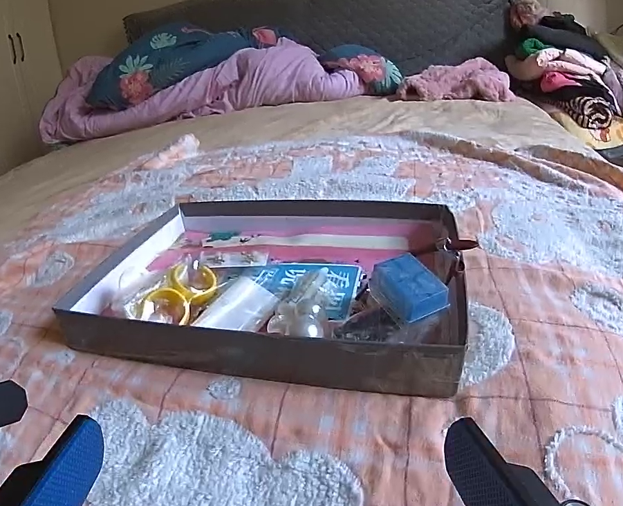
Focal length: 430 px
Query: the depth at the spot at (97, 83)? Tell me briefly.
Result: 56.4 in.
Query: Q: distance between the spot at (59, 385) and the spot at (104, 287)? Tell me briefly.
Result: 4.3 in
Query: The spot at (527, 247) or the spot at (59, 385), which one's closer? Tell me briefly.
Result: The spot at (59, 385).
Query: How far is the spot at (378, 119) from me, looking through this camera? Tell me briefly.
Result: Somewhere near 43.3 in.
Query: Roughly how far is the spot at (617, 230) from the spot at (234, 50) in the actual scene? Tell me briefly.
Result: Around 61.0 in, point to point.
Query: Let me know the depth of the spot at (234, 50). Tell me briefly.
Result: I'd estimate 61.8 in.
